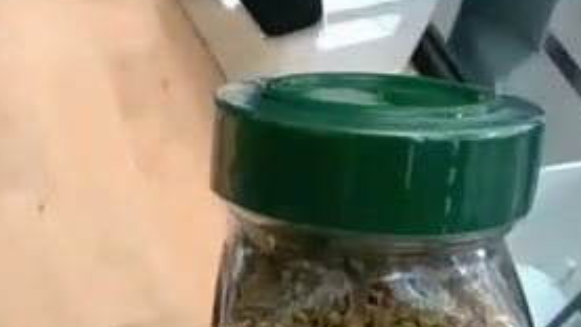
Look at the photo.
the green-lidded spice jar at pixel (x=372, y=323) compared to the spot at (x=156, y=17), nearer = green-lidded spice jar at pixel (x=372, y=323)
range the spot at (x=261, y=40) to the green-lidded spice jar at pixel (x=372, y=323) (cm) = 32.9
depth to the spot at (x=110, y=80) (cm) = 44.2
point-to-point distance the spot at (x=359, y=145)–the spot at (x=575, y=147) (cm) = 172.9
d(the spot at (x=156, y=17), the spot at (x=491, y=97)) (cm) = 42.5
